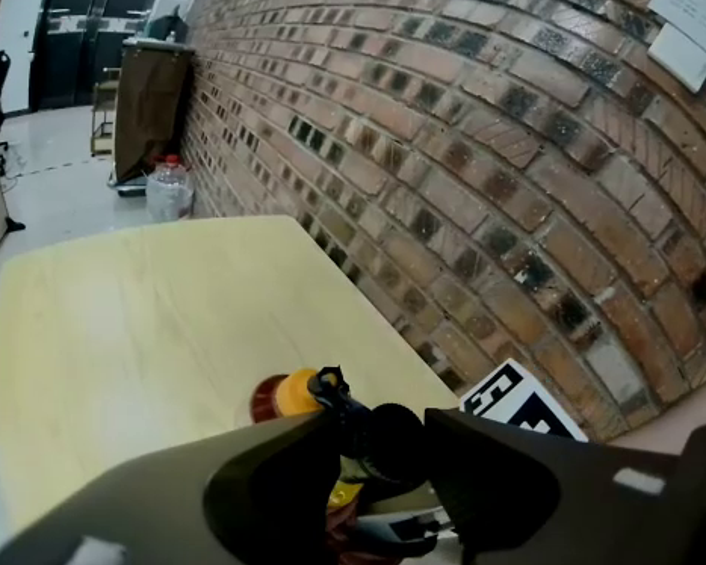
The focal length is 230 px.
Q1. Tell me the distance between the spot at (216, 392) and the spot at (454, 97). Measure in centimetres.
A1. Somewhere around 53.1 cm.

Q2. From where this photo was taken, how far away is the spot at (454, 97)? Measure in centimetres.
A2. 28.9 cm or so.

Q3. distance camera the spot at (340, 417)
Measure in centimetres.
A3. I'd estimate 8.2 cm.

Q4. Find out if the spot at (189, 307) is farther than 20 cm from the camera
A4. Yes

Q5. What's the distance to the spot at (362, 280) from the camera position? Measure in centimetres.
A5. 49.0 cm, roughly.

